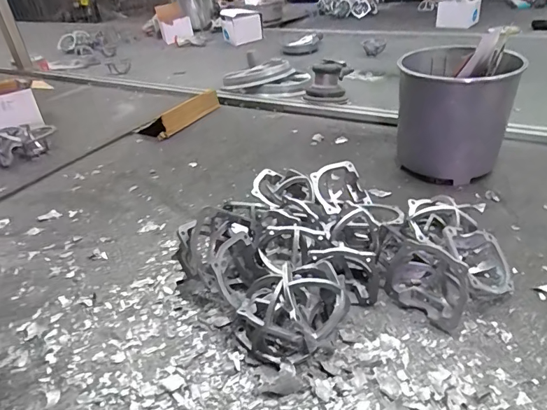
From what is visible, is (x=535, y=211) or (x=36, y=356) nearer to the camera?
(x=36, y=356)

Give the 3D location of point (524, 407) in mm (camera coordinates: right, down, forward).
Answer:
(220, 177, 358)

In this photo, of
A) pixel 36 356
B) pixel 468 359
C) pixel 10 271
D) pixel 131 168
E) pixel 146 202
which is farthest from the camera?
pixel 131 168

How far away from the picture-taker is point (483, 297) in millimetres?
468

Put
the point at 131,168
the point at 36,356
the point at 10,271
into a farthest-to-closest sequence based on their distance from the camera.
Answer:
the point at 131,168 → the point at 10,271 → the point at 36,356

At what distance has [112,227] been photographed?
64.9cm

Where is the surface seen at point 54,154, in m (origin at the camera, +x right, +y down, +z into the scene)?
(-0.497, -0.114, 0.932)

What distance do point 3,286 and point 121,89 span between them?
907 millimetres

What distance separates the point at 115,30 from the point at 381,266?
2136 millimetres

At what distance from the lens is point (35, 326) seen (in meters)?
0.482

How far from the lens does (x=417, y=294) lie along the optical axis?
0.474 m

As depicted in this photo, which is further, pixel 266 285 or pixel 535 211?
pixel 535 211

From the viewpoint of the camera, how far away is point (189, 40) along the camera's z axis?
185.4 cm

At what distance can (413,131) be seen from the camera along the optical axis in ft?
2.243

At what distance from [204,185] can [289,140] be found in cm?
24.4

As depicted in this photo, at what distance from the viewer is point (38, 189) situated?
0.787 m

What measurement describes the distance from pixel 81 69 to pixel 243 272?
1396 millimetres

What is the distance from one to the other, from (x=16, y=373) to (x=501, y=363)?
0.492 metres

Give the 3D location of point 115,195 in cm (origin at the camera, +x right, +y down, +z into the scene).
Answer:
(-29.0, -1.7, 75.4)

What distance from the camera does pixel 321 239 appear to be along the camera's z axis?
482 millimetres

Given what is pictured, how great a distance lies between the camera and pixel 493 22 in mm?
1682

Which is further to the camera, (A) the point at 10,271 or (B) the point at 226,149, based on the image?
(B) the point at 226,149

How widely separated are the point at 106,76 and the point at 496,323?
1.411 metres
